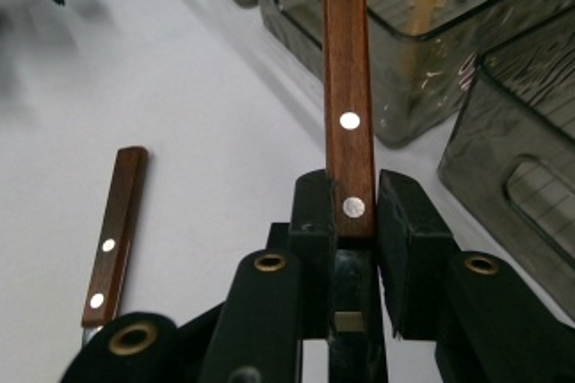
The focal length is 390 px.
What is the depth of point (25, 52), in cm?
29.3
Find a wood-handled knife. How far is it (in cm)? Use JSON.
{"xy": [127, 182], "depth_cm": 20.6}
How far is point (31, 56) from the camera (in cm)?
29.0
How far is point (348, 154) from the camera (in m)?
0.10
